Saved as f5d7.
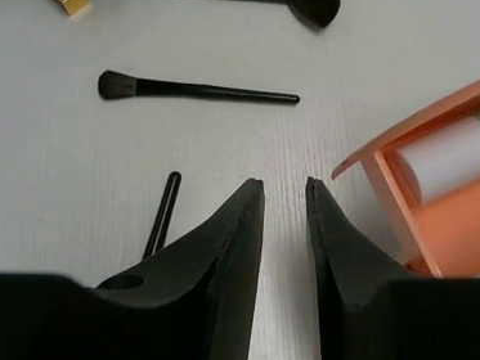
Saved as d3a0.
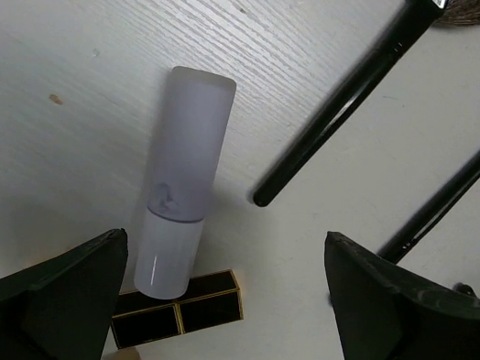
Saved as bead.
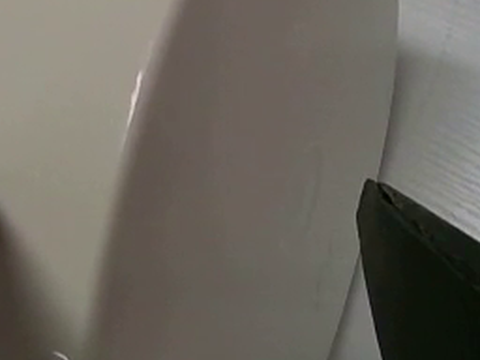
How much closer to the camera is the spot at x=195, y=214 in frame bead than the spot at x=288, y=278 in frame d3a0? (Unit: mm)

66 mm.

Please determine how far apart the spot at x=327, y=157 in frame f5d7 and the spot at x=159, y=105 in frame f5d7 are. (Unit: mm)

152 mm.

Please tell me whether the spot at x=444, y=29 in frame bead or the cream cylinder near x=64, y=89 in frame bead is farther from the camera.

The spot at x=444, y=29 in frame bead.

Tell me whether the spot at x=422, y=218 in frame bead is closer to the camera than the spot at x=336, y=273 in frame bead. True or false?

True.

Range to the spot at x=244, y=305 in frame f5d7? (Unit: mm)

109 mm.

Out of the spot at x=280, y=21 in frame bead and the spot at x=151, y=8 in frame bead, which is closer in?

The spot at x=151, y=8 in frame bead.

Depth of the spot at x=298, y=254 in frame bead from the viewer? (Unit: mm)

255 mm.

